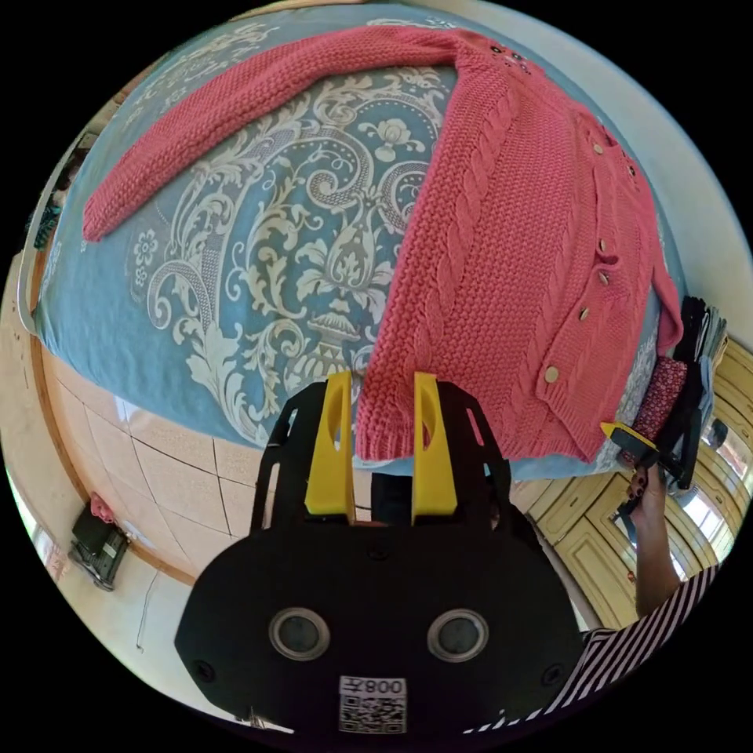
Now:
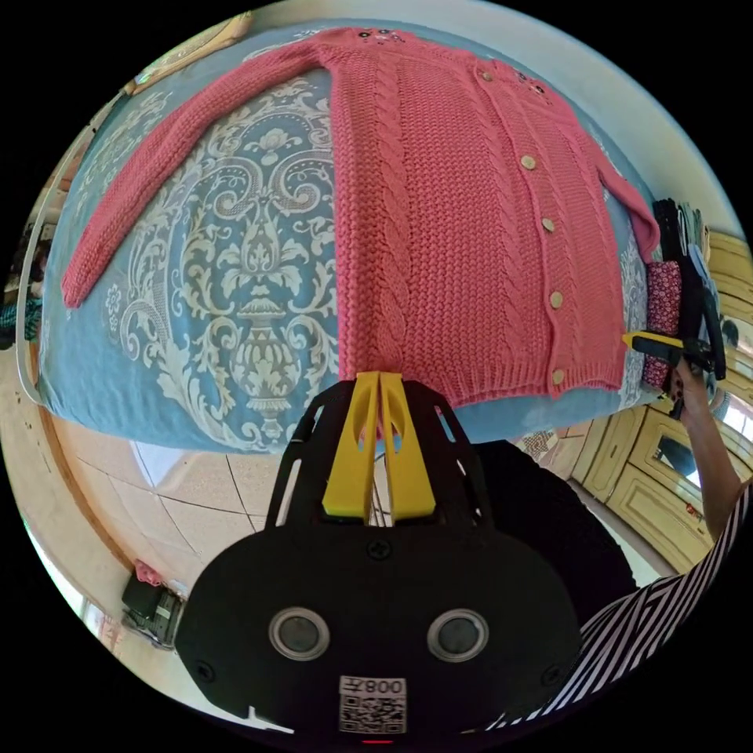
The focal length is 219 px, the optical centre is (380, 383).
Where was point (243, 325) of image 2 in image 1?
[311, 337]
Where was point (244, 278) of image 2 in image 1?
[325, 285]
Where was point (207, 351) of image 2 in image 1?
[261, 350]
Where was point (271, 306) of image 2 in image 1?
[348, 326]
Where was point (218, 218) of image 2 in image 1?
[309, 200]
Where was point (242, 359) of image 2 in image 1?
[301, 370]
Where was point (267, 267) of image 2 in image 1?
[355, 283]
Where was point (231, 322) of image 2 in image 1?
[298, 329]
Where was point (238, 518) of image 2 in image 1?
[208, 478]
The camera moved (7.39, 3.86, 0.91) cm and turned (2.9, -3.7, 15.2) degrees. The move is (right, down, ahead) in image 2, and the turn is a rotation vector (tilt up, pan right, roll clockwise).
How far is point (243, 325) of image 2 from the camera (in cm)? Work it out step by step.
In image 1: (311, 337)
Lens distortion: too large to triangulate
Depth ≈ 17.9 cm
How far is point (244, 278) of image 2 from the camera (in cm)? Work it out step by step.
In image 1: (325, 285)
Lens distortion: too large to triangulate
Depth ≈ 16.8 cm
